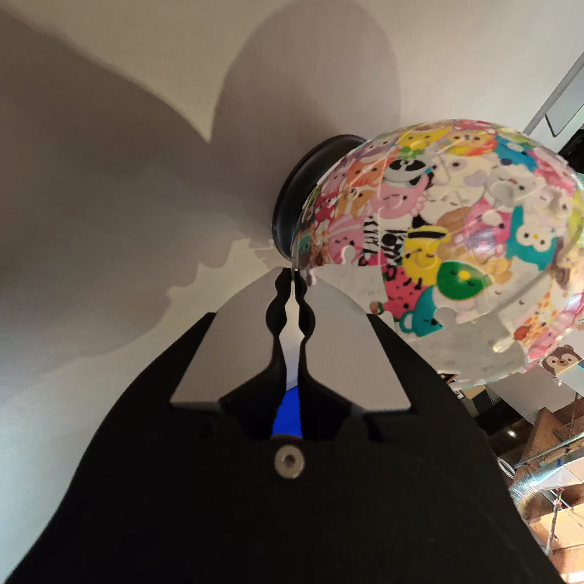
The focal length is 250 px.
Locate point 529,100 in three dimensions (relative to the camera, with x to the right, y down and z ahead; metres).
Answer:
(0.217, -0.175, 0.225)

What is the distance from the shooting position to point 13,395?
0.132m

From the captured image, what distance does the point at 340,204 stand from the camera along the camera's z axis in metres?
0.093

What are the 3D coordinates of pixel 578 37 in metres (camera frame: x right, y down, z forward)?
(0.238, -0.211, 0.203)

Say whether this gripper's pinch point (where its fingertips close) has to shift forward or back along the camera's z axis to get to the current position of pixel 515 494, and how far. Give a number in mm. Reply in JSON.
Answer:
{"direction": "forward", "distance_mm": 3924}

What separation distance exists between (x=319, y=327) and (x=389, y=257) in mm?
33

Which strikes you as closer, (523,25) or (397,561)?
(397,561)

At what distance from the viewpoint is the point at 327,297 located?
10.2 cm

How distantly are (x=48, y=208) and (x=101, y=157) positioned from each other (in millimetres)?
28

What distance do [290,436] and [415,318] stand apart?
0.305 metres

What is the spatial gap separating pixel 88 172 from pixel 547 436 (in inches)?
291.30

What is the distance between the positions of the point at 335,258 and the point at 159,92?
87 millimetres

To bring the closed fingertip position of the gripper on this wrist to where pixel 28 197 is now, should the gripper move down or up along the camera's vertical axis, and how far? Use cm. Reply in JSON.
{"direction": "up", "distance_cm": 2.3}

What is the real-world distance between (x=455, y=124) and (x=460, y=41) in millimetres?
110

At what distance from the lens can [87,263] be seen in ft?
0.362

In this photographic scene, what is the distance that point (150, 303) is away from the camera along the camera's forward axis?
142 mm

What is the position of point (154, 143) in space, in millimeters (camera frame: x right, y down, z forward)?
(-54, -58, 96)

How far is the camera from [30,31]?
66 millimetres

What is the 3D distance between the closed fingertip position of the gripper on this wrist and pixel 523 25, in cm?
22.7

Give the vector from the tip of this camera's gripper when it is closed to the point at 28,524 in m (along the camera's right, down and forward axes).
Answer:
(-0.239, 0.221, 0.079)

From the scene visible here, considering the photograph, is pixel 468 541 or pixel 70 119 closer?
pixel 468 541

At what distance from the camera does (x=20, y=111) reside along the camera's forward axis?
74mm

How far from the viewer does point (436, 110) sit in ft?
0.552

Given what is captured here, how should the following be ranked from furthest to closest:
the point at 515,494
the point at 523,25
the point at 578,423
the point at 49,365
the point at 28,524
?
1. the point at 578,423
2. the point at 515,494
3. the point at 28,524
4. the point at 523,25
5. the point at 49,365

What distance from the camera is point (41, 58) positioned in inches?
2.74

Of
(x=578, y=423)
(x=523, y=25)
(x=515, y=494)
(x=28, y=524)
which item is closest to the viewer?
(x=523, y=25)
